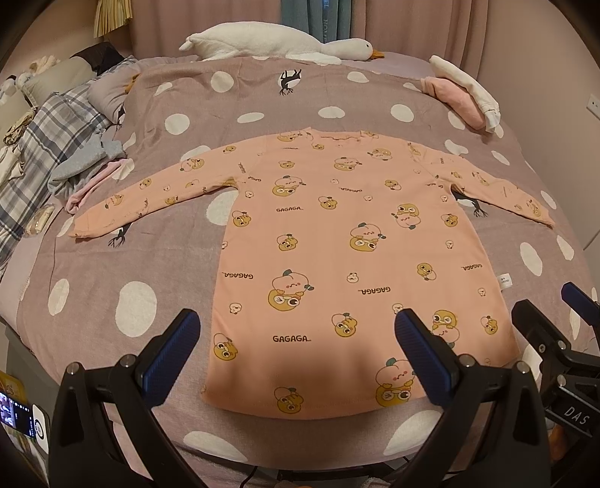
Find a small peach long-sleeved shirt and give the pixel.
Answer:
(330,239)

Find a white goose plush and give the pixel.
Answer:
(276,44)

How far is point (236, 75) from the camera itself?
1.658 feet

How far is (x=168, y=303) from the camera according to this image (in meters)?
0.216

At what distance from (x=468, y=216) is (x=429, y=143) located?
0.232 metres

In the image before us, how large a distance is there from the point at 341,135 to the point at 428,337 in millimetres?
432

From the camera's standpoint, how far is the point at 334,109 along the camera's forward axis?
0.507 meters

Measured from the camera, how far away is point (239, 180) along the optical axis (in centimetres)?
34.2

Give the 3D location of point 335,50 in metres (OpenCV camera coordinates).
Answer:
(0.148, -0.801, 0.706)

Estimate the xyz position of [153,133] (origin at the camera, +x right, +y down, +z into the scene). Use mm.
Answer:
(-357, -270, 436)

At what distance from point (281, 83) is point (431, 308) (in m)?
0.628

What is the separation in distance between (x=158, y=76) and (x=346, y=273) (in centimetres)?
72.6

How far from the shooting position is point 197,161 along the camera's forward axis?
0.385m

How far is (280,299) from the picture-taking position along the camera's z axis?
22.3cm

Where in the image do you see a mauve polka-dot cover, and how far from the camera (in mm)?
(110, 270), 239 mm

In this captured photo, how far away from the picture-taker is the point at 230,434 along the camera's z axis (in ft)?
0.458

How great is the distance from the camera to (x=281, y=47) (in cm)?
55.9

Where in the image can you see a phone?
(24, 418)

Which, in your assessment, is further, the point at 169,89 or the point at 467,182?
the point at 169,89

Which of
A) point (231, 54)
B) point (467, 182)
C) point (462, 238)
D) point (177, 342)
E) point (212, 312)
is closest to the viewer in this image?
point (177, 342)
